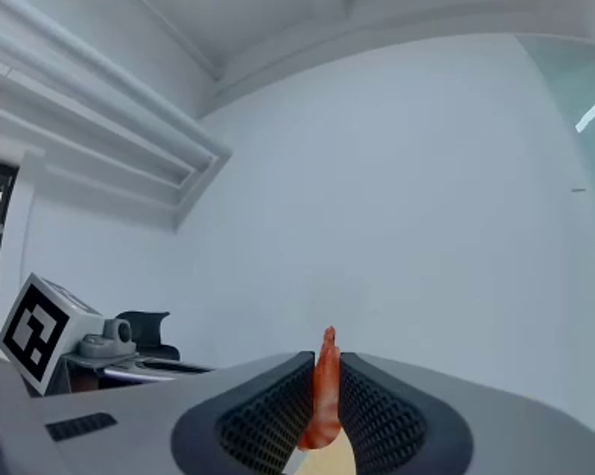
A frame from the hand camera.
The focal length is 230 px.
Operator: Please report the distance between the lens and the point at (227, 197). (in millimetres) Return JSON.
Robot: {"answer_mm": 1404}
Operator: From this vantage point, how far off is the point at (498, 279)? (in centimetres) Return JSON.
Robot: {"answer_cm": 67.2}
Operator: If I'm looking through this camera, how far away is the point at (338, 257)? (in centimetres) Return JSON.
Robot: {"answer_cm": 100.4}
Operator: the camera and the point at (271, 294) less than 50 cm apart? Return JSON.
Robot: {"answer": false}
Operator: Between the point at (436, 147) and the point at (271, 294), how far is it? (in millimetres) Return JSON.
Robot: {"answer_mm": 1059}
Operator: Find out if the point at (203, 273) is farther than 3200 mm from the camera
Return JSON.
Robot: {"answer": false}
